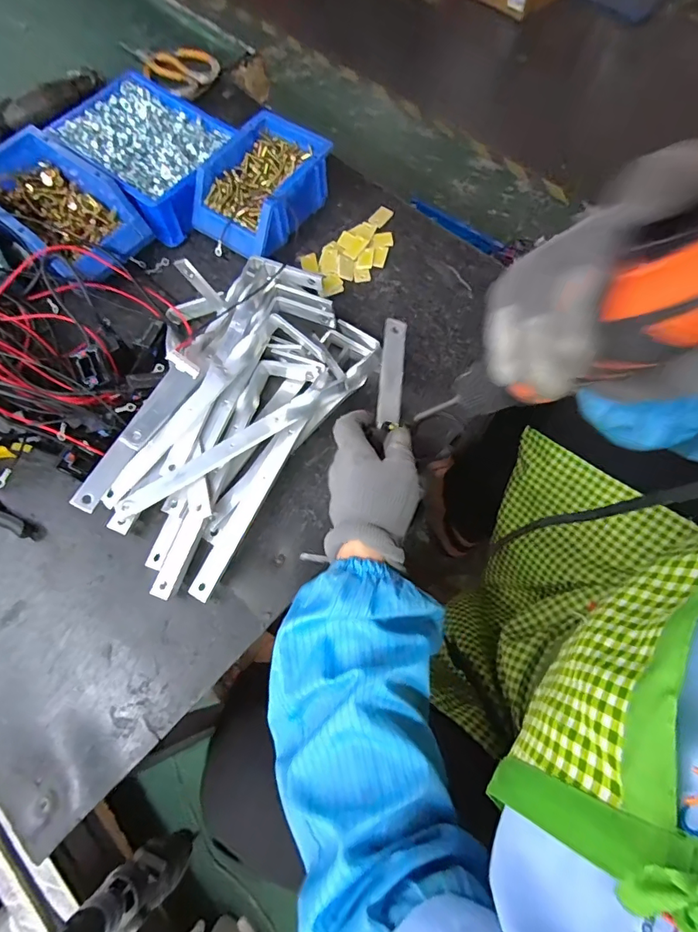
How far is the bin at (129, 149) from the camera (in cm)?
56.5
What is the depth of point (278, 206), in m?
0.509
